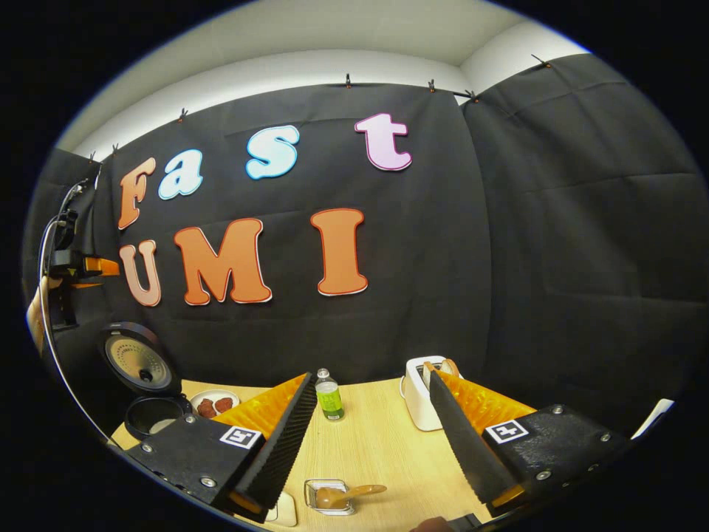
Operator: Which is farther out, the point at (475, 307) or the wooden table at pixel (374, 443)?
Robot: It would be the point at (475, 307).
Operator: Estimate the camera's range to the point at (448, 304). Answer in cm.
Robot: It's about 81.0 cm away.
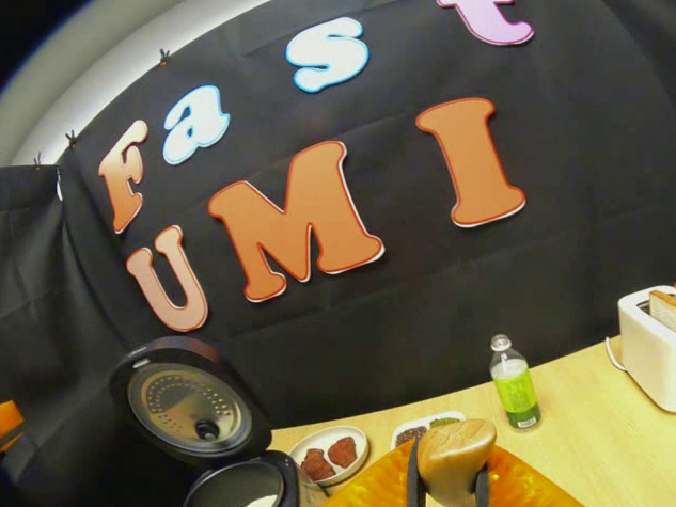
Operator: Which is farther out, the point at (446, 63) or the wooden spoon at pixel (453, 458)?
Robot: It would be the point at (446, 63).
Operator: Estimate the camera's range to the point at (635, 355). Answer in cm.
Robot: It's about 37.2 cm away.
